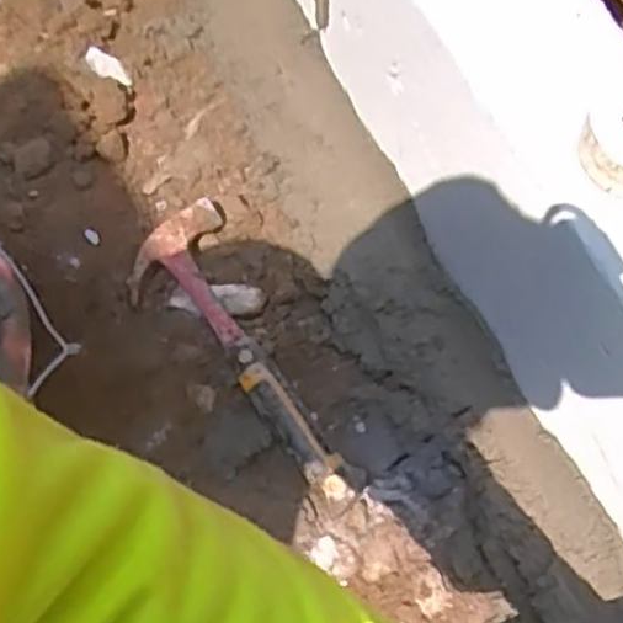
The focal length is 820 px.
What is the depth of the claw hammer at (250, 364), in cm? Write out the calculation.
Edges: (189, 204), (333, 502)
Real size parallel to the image plane: about 25.9 cm
Apparent size = sqrt((333 - 189)^2 + (502 - 204)^2) = 331 px
Distance = focal length * real size / apparent size = 820 * 25.9 / 331 = 64.2 cm
